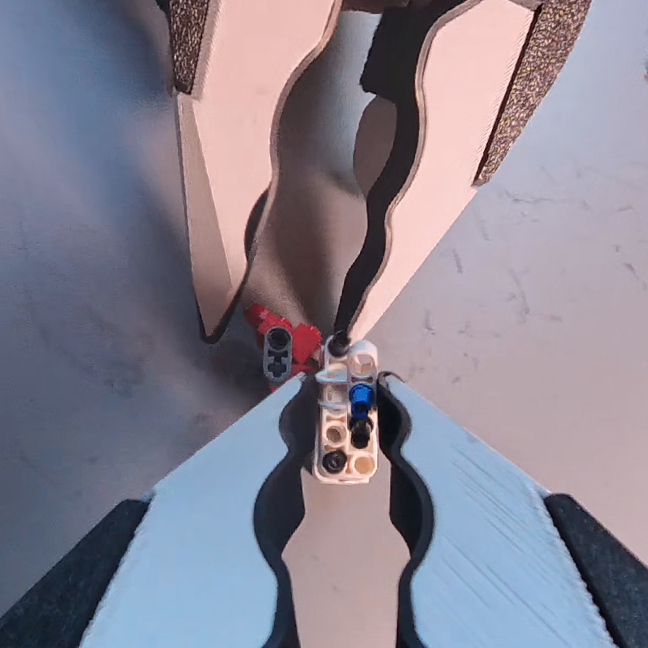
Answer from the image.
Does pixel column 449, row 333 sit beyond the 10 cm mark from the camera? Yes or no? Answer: Yes
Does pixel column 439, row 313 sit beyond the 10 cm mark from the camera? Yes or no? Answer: Yes
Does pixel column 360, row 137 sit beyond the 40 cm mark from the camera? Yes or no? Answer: No
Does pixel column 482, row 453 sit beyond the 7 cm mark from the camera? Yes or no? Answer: Yes
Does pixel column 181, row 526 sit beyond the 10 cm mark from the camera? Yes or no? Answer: No
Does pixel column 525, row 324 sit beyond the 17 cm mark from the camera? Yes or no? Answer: Yes
